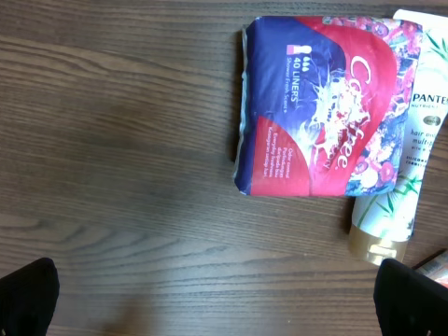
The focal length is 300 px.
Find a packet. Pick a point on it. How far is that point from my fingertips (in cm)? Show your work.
Where the fingertips would meet: pixel (207, 276), depth ≈ 9.5 cm
Packet: pixel (331, 64), depth ≈ 20.8 cm
Ahead = object depth - fingertip depth = 20.8 - 9.5 = 11.3 cm
Right of the fingertips ≈ 8.4 cm
Down from the fingertips ≈ -10.5 cm
Distance = √(ahead² + right² + down²) = √(11.3² + 8.4² + (-10.5)²) = 17.6 cm
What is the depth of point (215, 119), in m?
0.274
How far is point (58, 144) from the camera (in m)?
0.274
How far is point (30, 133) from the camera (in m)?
0.270
